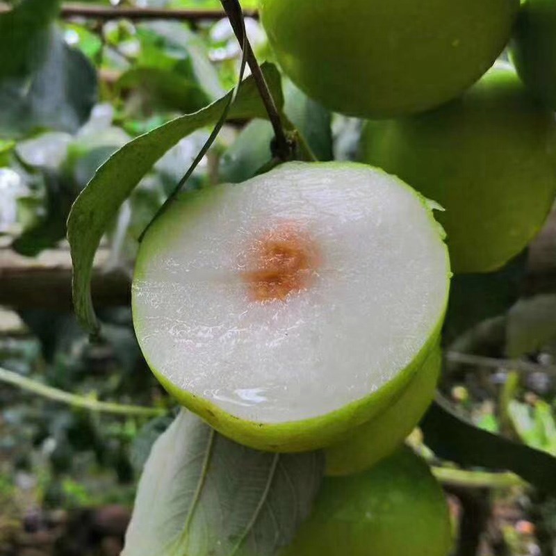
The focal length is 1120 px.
Planning a pinch grasp on the unripe green fruit at <293, 301>: how wide is it? Answer: 0.046 meters.
distance from the green foliage at <126, 181> to the unripe green fruit at <293, 301>? Answer: 0.034 meters.
Give me the width of the brown seed core, please. Answer: 0.010 meters.
